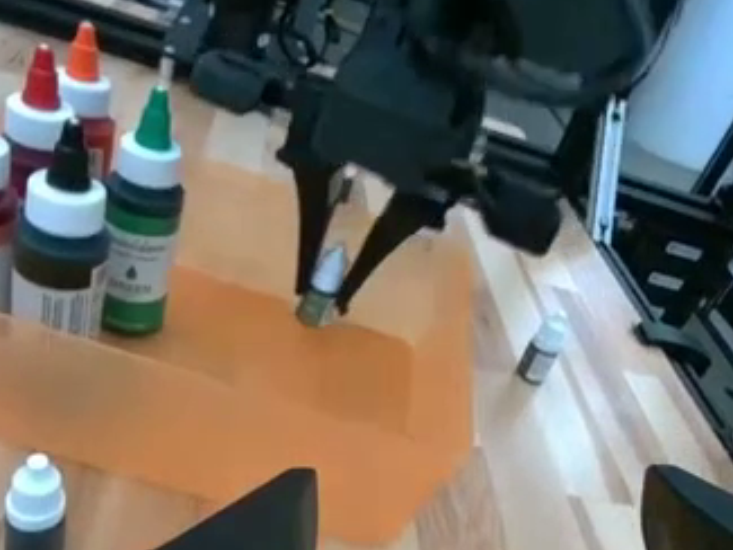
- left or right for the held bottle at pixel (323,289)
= left
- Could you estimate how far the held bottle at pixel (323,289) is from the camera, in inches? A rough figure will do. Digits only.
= 15
